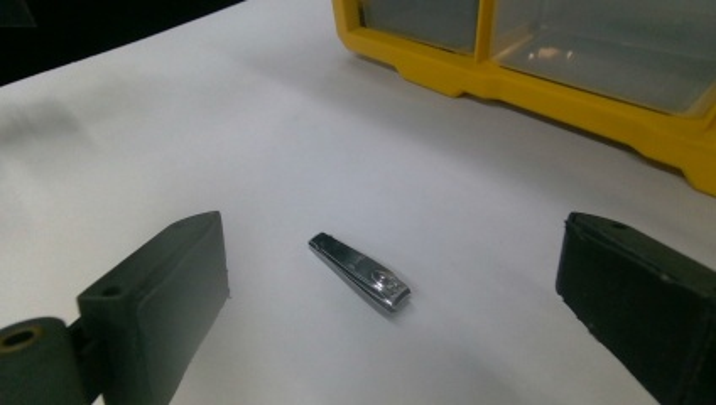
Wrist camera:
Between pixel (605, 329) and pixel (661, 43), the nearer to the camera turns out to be pixel (605, 329).
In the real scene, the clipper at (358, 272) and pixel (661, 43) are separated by 6.8 inches, point to point.
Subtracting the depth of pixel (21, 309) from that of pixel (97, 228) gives 1.4 inches.
